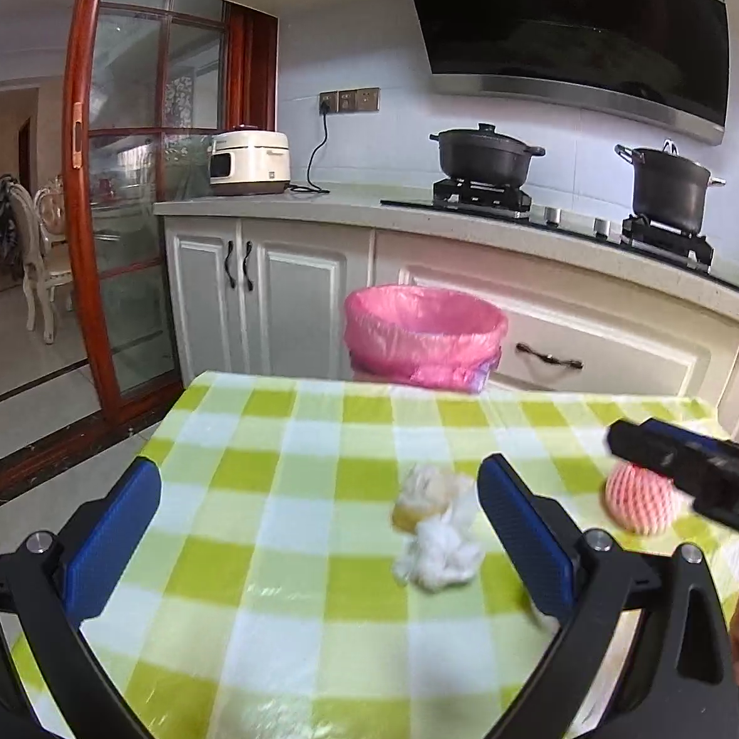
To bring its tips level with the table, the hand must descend 16 cm.
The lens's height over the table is 25 cm.
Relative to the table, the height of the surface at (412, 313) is 2 cm.
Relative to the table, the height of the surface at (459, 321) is 2 cm.
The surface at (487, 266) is 12 cm above the table.
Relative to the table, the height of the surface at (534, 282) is 11 cm.
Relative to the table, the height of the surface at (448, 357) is 4 cm.
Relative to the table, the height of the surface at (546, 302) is 8 cm.
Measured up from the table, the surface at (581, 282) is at 13 cm.
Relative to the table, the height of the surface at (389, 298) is 5 cm.
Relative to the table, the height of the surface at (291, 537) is 0 cm.
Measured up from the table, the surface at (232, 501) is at 0 cm.
